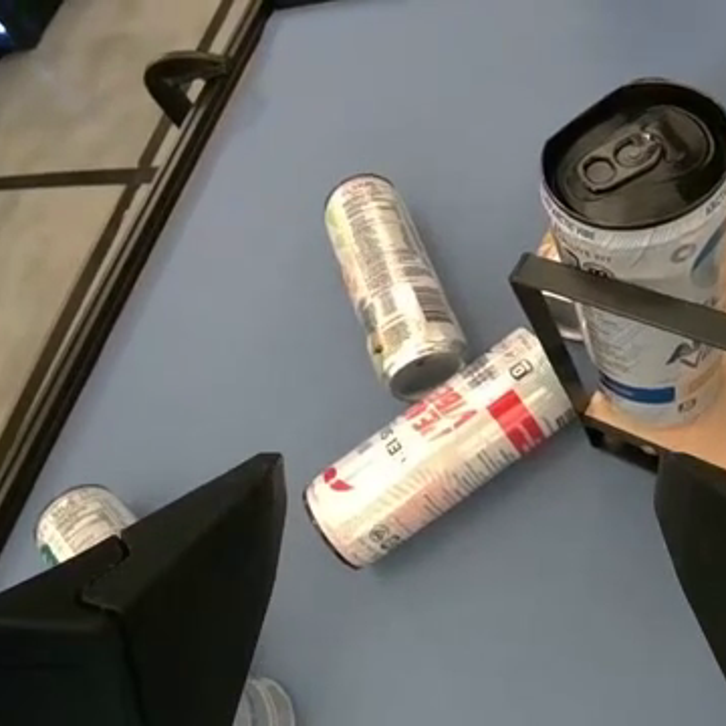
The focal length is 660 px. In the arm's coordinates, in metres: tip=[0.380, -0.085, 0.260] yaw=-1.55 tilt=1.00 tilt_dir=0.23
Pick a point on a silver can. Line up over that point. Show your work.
Silver can: pixel (416, 341)
Spot straight below the gripper: (599, 702)
Gap right in the picture ~ -0.067 m
Gap up in the picture ~ 0.179 m
Picture right, in the arm's axes = (cos(yaw), sin(yaw)) = (cos(-1.55), sin(-1.55)) = (0.021, -1.000)
Picture up, in the arm's axes = (-sin(yaw), cos(yaw)) = (1.000, 0.021)
Move = gap right * picture right + gap up * picture up = -0.067 * (0.021, -1.000) + 0.179 * (1.000, 0.021) = (0.178, 0.071) m
Goal = tip + move = (0.380, -0.085) + (0.178, 0.071) = (0.558, -0.014) m
Distance to move = sqrt(0.178**2 + 0.071**2) = 0.192 m
Already lined up (within 0.02 m)? 0.192 >= 0.02, so no
